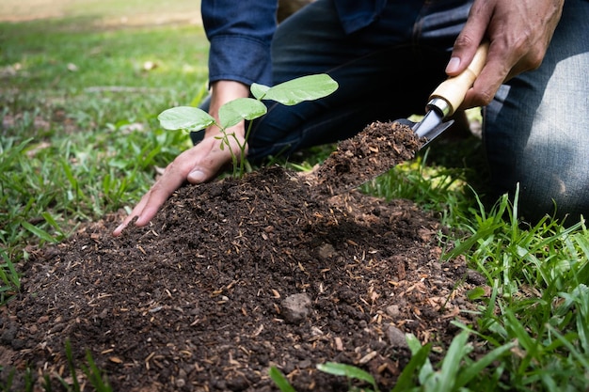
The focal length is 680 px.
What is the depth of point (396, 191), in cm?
104.3
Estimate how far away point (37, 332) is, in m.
0.77
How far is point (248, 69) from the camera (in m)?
1.08
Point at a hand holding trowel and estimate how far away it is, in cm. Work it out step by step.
Position in the image: (396, 134)
Edge pixels: (325, 187), (486, 52)
Span in the image = sqrt((486 - 325)^2 + (187 - 52)^2) = 210 px
Real span: about 26.2 cm
Distance from the camera = focal length * real span / span in the image = 680 * 26.2 / 210 = 84.8 cm
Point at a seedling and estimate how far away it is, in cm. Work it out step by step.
Position in the image: (247, 111)
Edge pixels: (165, 128), (336, 83)
Span in the image = sqrt((336 - 165)^2 + (128 - 83)^2) = 177 px
Real span: about 21.9 cm
Distance from the camera = focal length * real span / span in the image = 680 * 21.9 / 177 = 84.1 cm
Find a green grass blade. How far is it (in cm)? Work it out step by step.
Position in the image: (347, 372)
Edge pixels: (318, 364), (375, 382)
Span in the image = sqrt((375 - 318)^2 + (382 - 364)^2) = 60 px
Real span: about 5.9 cm
Distance from the camera = focal length * real span / span in the image = 680 * 5.9 / 60 = 66.9 cm
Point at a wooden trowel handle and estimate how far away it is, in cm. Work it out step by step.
Position in the image: (461, 82)
Edge pixels: (444, 116), (487, 42)
Span in the image = sqrt((487 - 444)^2 + (116 - 42)^2) = 86 px
Real span: about 10.6 cm
Distance from the camera = focal length * real span / span in the image = 680 * 10.6 / 86 = 83.8 cm
